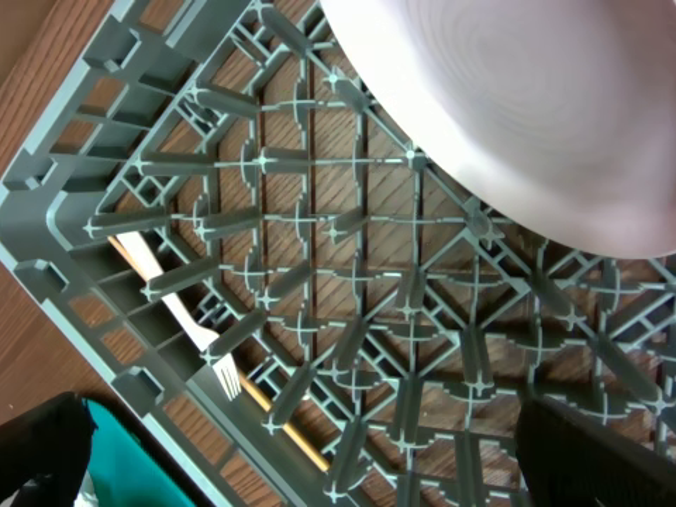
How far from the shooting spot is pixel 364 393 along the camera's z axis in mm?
336

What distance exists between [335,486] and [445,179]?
20.2 cm

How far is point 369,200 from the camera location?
0.316 meters

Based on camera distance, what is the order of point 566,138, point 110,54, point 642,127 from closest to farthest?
1. point 642,127
2. point 566,138
3. point 110,54

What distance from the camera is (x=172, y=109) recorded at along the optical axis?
325 mm

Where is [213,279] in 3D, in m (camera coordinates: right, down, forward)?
(-0.096, 0.020, 0.346)

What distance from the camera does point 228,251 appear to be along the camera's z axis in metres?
0.345

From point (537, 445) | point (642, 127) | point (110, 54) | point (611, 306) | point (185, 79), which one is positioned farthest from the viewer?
point (185, 79)

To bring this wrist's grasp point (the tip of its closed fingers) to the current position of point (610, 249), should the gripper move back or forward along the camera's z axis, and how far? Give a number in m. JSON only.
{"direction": "forward", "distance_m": 0.101}

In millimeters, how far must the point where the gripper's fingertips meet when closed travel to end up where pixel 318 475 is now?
274

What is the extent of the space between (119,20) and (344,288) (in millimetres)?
218

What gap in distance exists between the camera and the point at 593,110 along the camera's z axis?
18.0 cm

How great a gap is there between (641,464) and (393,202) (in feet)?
0.832

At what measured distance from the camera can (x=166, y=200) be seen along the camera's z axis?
34.1 cm

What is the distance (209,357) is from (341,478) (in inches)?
4.36

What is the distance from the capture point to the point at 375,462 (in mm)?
342

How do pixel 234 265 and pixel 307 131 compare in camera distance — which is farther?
pixel 234 265

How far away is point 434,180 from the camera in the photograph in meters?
0.302

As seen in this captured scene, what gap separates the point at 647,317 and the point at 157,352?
1.021 ft

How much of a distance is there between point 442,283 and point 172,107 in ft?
0.752

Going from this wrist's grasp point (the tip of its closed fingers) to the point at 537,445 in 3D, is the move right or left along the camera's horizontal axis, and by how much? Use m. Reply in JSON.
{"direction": "right", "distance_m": 0.046}

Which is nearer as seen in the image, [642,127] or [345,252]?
[642,127]

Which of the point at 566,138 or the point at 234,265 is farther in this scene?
the point at 234,265

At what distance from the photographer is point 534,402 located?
0.302ft

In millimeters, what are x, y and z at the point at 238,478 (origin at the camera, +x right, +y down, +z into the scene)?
(-84, 189, 379)

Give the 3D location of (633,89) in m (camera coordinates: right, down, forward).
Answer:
(0.101, -0.056, 0.163)

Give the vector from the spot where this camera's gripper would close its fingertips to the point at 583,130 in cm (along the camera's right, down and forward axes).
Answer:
(10.5, -8.4, 9.4)
